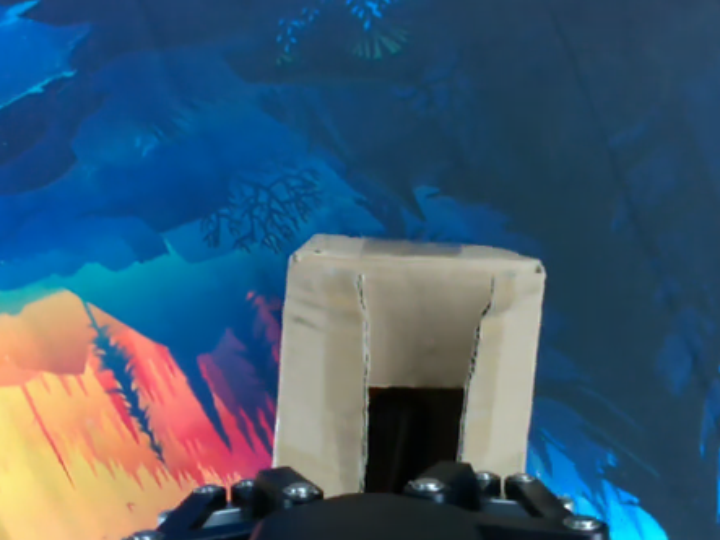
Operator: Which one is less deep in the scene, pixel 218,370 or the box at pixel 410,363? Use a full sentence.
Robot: Out of pixel 218,370 and the box at pixel 410,363, closest to the camera is the box at pixel 410,363.
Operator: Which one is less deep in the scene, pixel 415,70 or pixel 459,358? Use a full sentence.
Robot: Out of pixel 415,70 and pixel 459,358, closest to the camera is pixel 459,358.
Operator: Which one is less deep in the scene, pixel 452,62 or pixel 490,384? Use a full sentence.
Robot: Out of pixel 452,62 and pixel 490,384, closest to the camera is pixel 490,384.
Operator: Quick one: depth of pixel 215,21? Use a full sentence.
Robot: From the viewpoint of this photo, pixel 215,21 is 43.8 centimetres away.
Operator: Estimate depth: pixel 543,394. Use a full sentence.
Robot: Along the camera's viewing axis, pixel 543,394 is 45.8 centimetres out.
